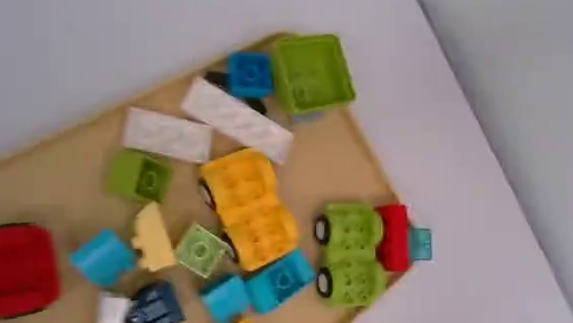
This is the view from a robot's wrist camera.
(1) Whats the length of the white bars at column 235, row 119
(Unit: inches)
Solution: 3.9 in
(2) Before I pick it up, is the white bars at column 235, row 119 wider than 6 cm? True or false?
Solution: False
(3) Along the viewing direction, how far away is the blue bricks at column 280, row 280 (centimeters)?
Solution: 34.2 cm
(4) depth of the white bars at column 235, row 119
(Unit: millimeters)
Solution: 341 mm
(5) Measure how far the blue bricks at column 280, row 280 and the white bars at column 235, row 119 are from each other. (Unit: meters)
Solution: 0.144 m
